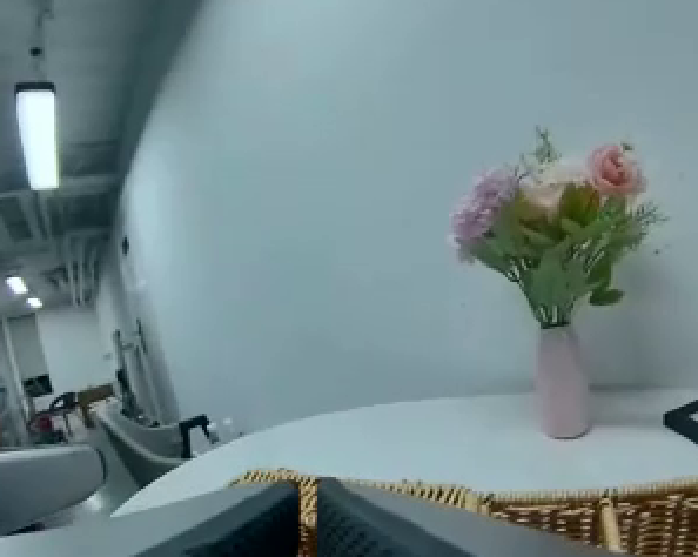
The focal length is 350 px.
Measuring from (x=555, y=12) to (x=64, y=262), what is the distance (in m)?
4.886

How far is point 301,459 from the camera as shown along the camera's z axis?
0.472 m

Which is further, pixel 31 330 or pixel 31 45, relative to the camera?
pixel 31 330

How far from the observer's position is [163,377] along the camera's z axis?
8.328 feet

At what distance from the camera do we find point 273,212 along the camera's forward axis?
0.988m

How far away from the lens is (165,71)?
4.950ft

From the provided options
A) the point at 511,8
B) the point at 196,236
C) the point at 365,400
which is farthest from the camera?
the point at 196,236

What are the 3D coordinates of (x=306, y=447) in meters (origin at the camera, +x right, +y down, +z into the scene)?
(-0.061, 0.261, 0.511)

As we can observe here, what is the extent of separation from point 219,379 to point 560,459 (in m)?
1.497

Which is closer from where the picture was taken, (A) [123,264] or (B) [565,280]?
(B) [565,280]

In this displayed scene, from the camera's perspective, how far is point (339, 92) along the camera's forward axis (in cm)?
73.3

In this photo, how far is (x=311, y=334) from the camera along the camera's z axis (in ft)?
3.095

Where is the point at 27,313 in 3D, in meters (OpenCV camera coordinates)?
(-3.815, 0.361, 3.240)

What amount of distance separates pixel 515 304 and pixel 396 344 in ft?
0.885

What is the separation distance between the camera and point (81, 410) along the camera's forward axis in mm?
3339

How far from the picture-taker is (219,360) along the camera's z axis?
1.488 metres

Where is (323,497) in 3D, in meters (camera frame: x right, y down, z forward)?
(-0.006, 0.064, 0.094)

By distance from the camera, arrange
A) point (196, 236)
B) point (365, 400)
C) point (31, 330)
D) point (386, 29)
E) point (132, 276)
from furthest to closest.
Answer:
point (31, 330) > point (132, 276) > point (196, 236) > point (365, 400) > point (386, 29)

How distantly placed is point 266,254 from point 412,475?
0.802m

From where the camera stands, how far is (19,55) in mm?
1364

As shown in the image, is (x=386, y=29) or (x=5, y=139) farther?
(x=5, y=139)

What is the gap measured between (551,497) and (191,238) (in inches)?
63.13

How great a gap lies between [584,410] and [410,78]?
580mm
